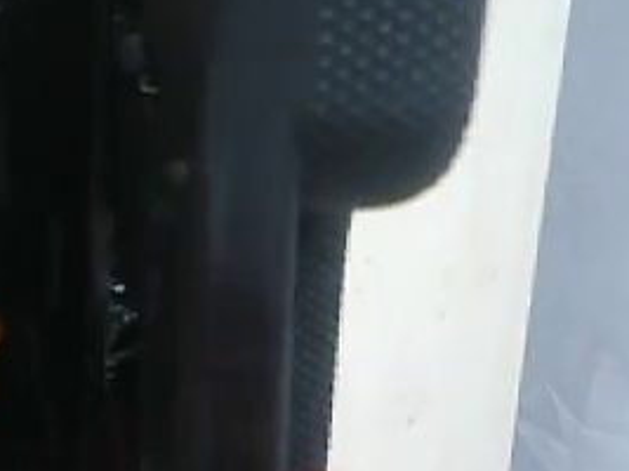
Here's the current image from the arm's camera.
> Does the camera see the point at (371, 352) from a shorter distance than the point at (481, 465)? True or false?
true
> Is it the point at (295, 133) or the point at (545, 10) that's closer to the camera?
the point at (295, 133)
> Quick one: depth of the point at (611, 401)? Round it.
69 cm
